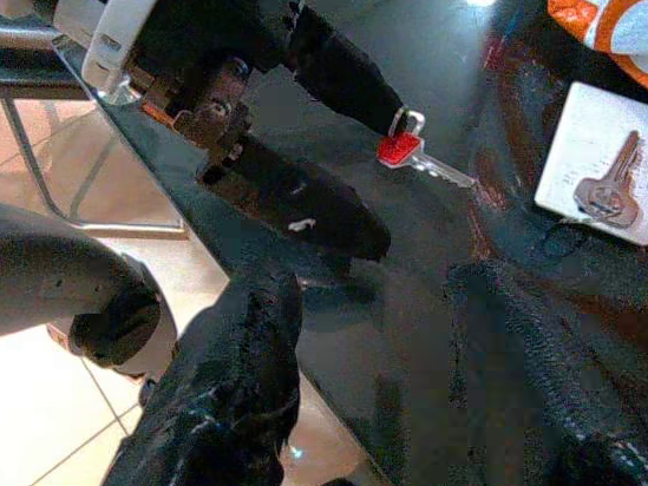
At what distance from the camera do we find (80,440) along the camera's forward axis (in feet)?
2.667

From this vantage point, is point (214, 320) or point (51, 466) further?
point (51, 466)

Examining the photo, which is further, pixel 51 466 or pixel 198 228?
pixel 51 466

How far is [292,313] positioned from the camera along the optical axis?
0.088m

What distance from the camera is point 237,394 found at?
0.063m

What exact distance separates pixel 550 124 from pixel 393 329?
0.135 m

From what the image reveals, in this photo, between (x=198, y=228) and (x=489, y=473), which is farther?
(x=198, y=228)

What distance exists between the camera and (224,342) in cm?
7.0

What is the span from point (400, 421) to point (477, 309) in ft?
0.387

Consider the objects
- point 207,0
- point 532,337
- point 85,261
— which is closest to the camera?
point 532,337

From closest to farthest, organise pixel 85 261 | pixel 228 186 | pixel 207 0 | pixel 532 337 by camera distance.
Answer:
pixel 532 337, pixel 207 0, pixel 228 186, pixel 85 261

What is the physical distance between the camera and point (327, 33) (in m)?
0.195

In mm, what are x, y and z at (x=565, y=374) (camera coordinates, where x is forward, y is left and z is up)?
(62, -32, -17)

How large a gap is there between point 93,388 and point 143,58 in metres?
0.849

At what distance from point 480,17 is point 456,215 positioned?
0.138 meters

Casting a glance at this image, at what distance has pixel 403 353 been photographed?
196 millimetres

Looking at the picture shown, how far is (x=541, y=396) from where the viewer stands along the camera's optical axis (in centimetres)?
6.2

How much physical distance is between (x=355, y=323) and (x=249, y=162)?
89 millimetres

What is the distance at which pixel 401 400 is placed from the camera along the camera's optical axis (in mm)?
189

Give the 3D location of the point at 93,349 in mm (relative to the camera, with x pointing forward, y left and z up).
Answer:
(402, 191, -89)

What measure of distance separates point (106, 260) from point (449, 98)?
0.948ft

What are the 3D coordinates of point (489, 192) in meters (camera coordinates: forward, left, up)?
(0.222, -0.078, 0.024)

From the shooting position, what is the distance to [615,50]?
0.752 ft
